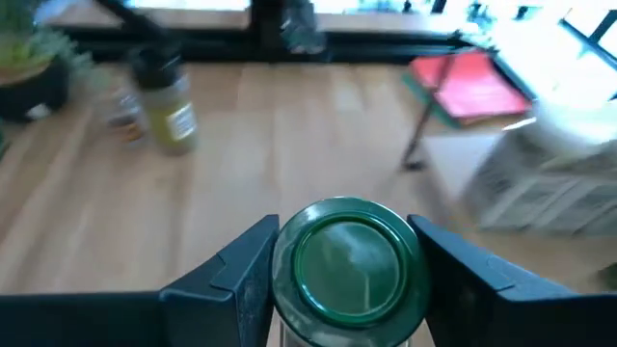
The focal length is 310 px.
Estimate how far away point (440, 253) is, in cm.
7.8
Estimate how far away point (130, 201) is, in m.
0.30
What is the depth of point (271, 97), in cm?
41.6
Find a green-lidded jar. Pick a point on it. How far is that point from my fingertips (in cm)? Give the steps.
Where the fingertips would meet: pixel (344, 228), depth: about 10.9 cm
Green-lidded jar: pixel (350, 273), depth: about 8.2 cm
Ahead = object depth - fingertip depth = 8.2 - 10.9 = -2.7 cm
Right of the fingertips: about -0.1 cm
Down from the fingertips: about 0.7 cm
Total distance = sqrt(ahead^2 + right^2 + down^2) = sqrt((-2.7)^2 + (-0.1)^2 + 0.7^2) = 2.8 cm
